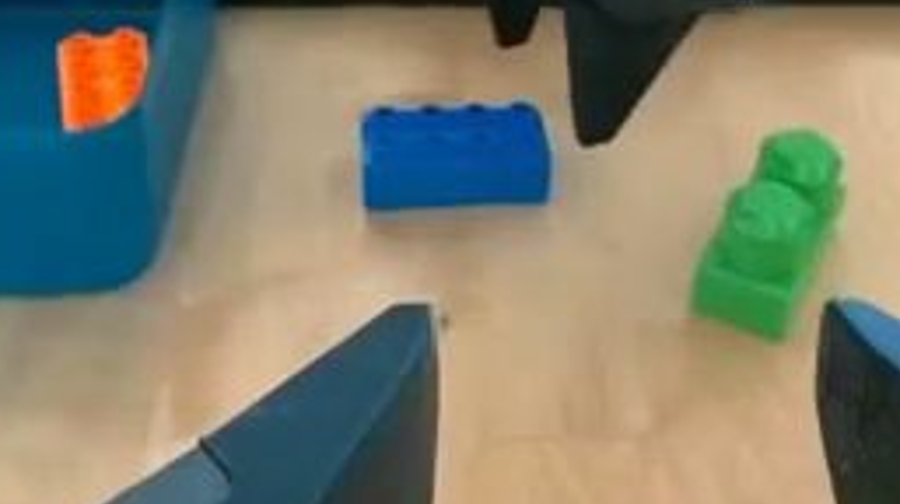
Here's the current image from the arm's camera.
Prompt: How long is the blue block near (x=453, y=159), as best you can tell? Tell me briefly.
Response: Estimated 62 millimeters.

Prompt: need width of the blue block near (x=453, y=159)
Tell me briefly.
Response: I'd say 34 millimeters.

Prompt: Let me check the distance from the orange block near (x=103, y=57) to the blue block near (x=453, y=159). Tell me briefly.
Response: About 136 millimeters.

